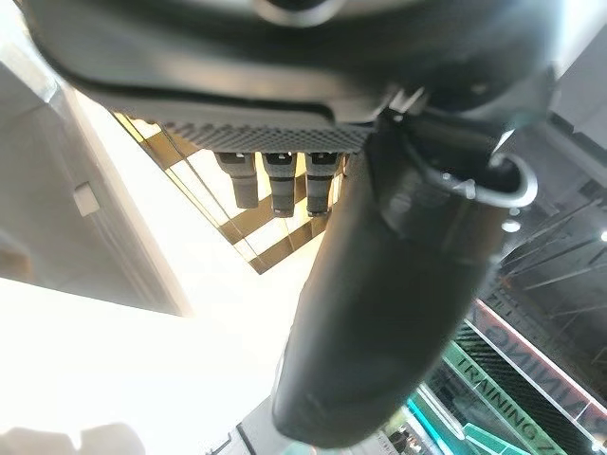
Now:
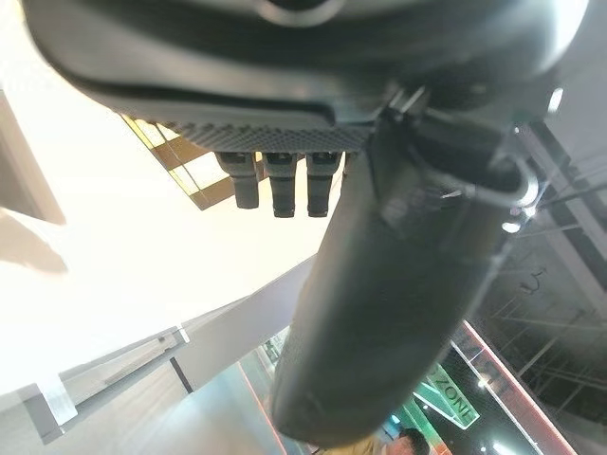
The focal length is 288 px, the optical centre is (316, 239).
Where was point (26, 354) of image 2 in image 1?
out of view
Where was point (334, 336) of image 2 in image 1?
on the gripper
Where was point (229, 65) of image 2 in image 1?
on the gripper
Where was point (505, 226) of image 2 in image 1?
on the gripper
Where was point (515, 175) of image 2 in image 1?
on the gripper
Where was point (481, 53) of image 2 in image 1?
on the gripper
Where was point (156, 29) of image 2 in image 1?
on the gripper
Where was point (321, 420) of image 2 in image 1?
on the gripper
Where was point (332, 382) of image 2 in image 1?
on the gripper
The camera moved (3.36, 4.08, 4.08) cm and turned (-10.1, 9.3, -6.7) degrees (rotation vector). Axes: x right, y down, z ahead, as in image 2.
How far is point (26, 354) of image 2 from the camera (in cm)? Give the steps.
Same point in image 1: out of view, so can't triangulate
Estimated depth ≈ 11.1 cm
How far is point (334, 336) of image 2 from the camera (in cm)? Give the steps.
Same point in image 1: it moves with the camera, so can't triangulate
Estimated depth ≈ 6.7 cm
